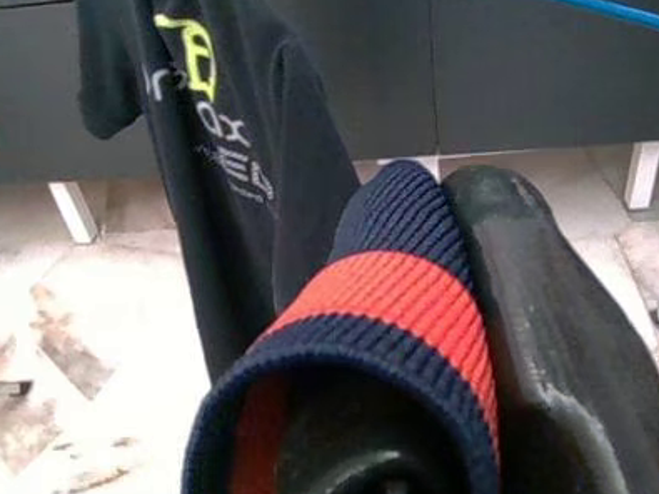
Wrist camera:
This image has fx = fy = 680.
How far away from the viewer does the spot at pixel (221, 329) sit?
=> 71.7 cm.
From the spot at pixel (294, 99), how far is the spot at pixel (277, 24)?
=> 4.7 cm.
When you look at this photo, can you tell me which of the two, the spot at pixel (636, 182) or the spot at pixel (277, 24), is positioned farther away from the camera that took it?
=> The spot at pixel (636, 182).
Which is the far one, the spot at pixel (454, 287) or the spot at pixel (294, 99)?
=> The spot at pixel (294, 99).
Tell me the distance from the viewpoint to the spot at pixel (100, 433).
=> 108.5 cm.
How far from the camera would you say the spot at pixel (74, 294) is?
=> 135.0 cm.
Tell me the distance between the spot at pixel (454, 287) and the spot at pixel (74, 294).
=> 138.0 cm.
